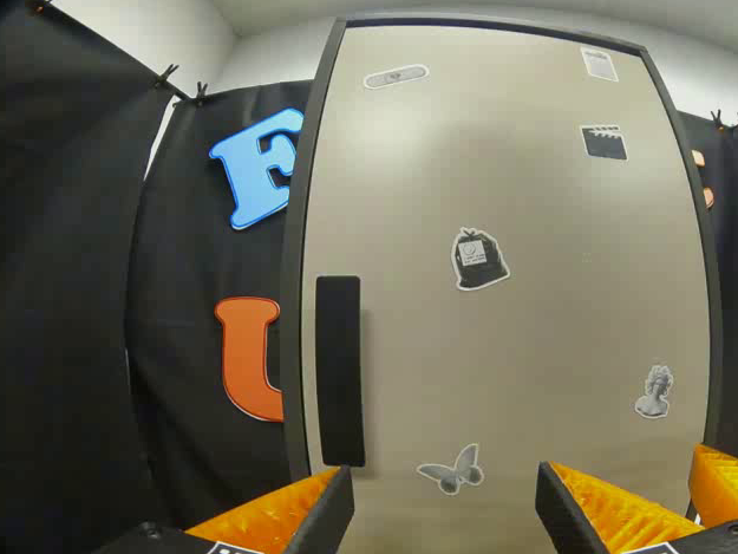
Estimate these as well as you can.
### Order the spot at (x=729, y=300) and the spot at (x=373, y=245) by distance to the camera: which is closest?
the spot at (x=373, y=245)

### What is the depth value of the spot at (x=655, y=528)? Round it.
2 inches

### Quick one: the spot at (x=221, y=423) nearer the lens than the spot at (x=608, y=347)?
nope

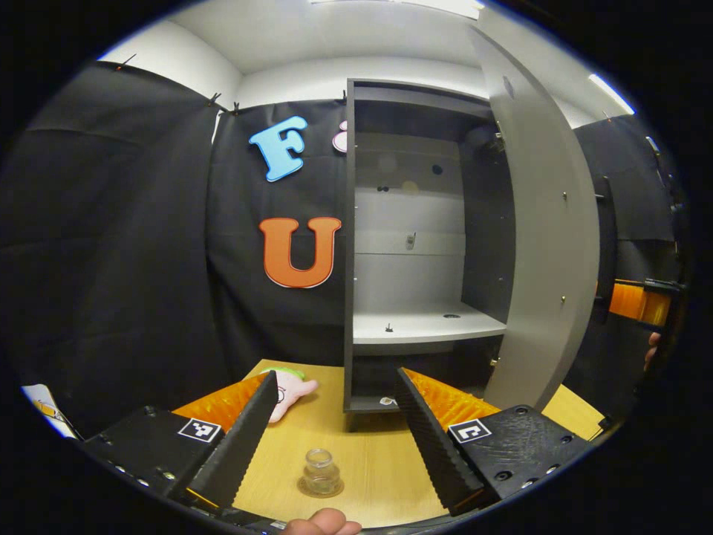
### Order the spot at (x=410, y=311) and the spot at (x=253, y=218) by distance to the camera: which is closest?
the spot at (x=410, y=311)

### What is the depth value of the spot at (x=406, y=160)? Round it.
25 inches

### Quick one: the spot at (x=490, y=345) nearer the lens than the spot at (x=418, y=199)?
yep

